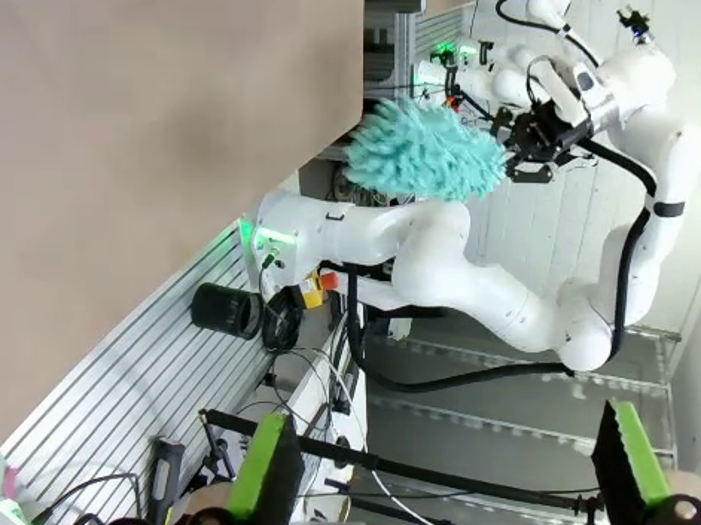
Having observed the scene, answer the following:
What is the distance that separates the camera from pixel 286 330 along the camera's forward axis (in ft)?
3.606

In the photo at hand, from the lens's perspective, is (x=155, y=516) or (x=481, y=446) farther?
(x=481, y=446)

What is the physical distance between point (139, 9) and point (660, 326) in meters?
4.016

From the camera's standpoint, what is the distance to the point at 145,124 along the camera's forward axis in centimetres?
52.4

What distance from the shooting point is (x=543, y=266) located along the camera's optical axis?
372.5 cm

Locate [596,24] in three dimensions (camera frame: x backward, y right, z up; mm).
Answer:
(-2834, 1466, 1486)

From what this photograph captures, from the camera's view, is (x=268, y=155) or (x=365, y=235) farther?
(x=365, y=235)

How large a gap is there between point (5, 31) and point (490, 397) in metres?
3.287

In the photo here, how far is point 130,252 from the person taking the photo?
1.780 feet

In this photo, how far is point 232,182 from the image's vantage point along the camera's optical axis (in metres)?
0.719

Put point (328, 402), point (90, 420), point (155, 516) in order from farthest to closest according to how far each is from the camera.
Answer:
point (328, 402)
point (155, 516)
point (90, 420)

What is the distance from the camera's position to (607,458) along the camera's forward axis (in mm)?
111

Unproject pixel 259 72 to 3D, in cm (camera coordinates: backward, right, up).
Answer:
(-72.3, -13.2, 26.9)

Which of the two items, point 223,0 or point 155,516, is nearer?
point 223,0

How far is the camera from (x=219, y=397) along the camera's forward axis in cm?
99.9

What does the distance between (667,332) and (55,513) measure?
13.199ft

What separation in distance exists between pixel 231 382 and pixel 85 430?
0.409 meters

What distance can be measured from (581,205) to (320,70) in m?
2.956

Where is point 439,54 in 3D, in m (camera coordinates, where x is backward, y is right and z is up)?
(-2.057, 0.349, 0.853)

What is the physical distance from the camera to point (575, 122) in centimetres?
62.5

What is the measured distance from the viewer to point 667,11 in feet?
8.515

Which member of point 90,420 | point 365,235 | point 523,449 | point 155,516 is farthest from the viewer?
point 523,449

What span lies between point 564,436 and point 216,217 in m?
2.933
